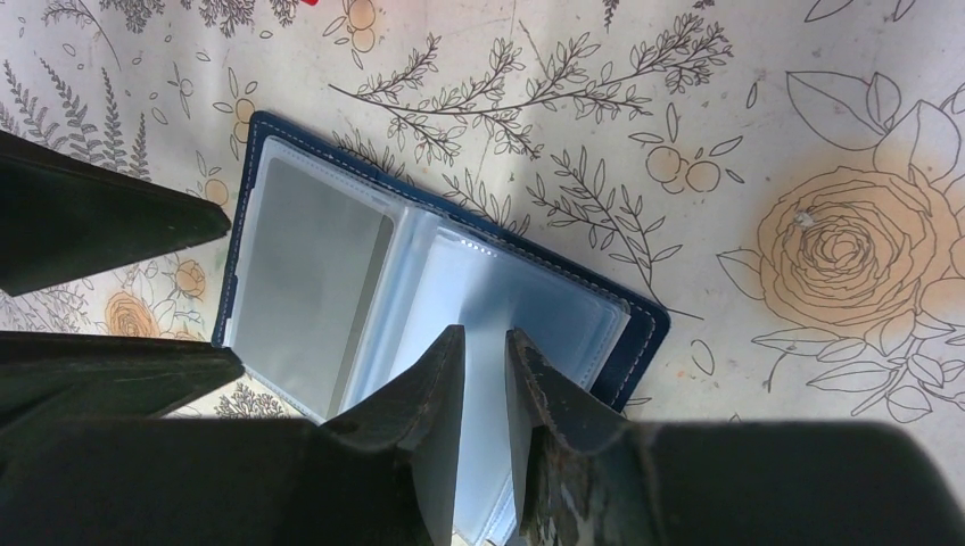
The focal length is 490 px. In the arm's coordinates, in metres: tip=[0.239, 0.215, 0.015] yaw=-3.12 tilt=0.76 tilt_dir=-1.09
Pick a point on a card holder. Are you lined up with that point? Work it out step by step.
Card holder: pixel (366, 266)
Spot straight below the gripper: (488, 335)
Offset right in the image ≈ -0.043 m
Offset up in the image ≈ 0.020 m
Image right, in the arm's axes = (cos(yaw), sin(yaw)) = (cos(-3.12), sin(-3.12)) = (-1.000, -0.022)
Image up, in the arm's axes = (-sin(yaw), cos(yaw)) = (0.022, -1.000)
Move = offset right × image right + offset up × image up = -0.043 × (-1.000, -0.022) + 0.020 × (0.022, -1.000) = (0.043, -0.019) m
Goal = tip + move = (0.239, 0.215) + (0.043, -0.019) = (0.282, 0.196) m
Distance to move = √(0.043² + (-0.019)²) = 0.047 m
Lined up (within 0.02 m)? 0.047 ≥ 0.02, so no
